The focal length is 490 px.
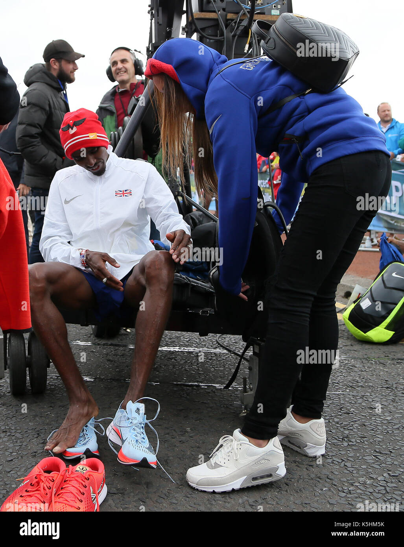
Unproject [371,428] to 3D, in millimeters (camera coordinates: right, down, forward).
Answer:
(827, 753, 2383)

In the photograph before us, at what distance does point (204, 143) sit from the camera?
2.06 metres

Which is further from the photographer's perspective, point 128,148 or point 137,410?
point 128,148

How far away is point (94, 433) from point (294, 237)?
1169 millimetres

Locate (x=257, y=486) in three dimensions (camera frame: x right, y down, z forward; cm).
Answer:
(21, 81, 186)

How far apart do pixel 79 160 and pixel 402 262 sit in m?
3.06

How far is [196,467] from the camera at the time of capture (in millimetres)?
1861

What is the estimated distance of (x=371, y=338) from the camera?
13.2 feet

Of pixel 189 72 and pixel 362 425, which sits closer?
pixel 189 72

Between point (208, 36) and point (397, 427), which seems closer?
point (397, 427)

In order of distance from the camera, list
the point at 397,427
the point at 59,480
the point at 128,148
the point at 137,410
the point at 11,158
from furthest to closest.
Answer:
the point at 11,158, the point at 128,148, the point at 397,427, the point at 137,410, the point at 59,480

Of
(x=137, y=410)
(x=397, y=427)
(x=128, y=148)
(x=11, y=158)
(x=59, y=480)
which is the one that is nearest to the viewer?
(x=59, y=480)

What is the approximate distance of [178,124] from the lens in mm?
2018

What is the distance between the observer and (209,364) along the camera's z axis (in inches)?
132

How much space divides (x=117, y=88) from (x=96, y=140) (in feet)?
7.00

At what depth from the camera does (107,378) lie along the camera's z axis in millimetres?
2998

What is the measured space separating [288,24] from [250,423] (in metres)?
1.45

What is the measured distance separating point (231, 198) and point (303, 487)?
1110mm

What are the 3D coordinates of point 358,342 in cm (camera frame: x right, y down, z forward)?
(132, 58, 412)

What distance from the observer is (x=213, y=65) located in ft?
6.24

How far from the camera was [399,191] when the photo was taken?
21.8 feet

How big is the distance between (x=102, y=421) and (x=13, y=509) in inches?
35.2

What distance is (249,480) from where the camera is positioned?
5.95ft
